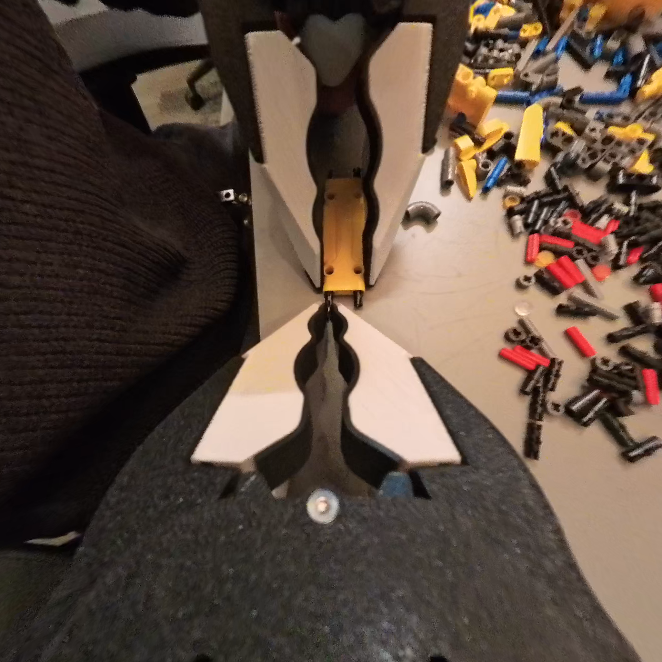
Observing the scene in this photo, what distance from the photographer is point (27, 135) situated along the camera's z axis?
0.12 meters

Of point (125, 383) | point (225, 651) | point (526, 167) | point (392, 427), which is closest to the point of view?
point (225, 651)

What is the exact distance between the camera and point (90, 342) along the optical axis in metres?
0.13

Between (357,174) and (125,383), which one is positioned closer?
(125,383)

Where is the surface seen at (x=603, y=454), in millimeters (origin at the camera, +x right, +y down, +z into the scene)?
(123, 55, 125)

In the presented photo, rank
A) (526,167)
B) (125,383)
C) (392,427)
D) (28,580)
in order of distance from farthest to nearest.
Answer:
(28,580), (526,167), (125,383), (392,427)

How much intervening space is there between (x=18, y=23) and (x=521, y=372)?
271mm

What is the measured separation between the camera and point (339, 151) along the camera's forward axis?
0.608 feet

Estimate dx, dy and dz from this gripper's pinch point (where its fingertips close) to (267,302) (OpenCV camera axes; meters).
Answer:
(-0.037, -0.002, 0.009)

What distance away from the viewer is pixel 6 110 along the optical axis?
110 mm

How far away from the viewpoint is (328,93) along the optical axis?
14.7cm

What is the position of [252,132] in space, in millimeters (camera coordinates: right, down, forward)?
(-32, -80, 112)

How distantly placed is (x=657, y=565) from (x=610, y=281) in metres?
0.13

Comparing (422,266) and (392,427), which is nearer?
(392,427)

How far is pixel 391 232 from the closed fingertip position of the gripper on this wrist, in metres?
0.05

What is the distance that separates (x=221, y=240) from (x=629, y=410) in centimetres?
25.0

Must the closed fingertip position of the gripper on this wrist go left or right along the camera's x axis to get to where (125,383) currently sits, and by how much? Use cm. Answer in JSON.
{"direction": "left", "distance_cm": 10.7}

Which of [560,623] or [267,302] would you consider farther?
[267,302]

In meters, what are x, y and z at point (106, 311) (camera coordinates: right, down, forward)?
(-0.109, -0.009, 0.134)

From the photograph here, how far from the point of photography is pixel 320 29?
113 mm

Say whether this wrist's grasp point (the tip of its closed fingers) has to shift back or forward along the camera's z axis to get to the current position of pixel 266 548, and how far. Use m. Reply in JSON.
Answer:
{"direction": "back", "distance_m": 0.106}

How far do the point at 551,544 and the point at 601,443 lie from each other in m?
0.11

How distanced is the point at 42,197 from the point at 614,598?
0.29 m

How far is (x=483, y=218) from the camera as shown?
16.2cm

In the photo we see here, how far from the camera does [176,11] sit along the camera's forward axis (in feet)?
0.75

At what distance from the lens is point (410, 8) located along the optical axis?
9.9 cm

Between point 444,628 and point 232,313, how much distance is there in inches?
8.08
